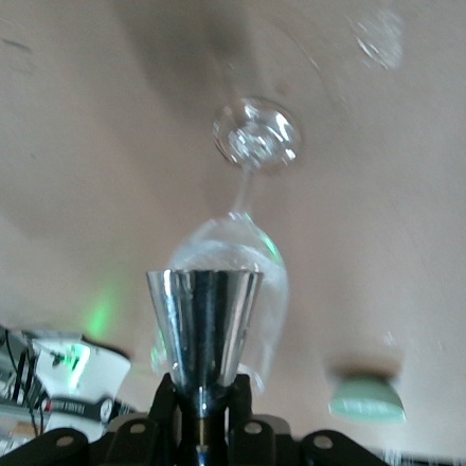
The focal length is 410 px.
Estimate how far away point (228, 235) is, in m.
0.242
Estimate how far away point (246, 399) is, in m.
0.141
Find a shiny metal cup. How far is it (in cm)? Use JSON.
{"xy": [202, 306], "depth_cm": 12.8}
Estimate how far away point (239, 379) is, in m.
0.154
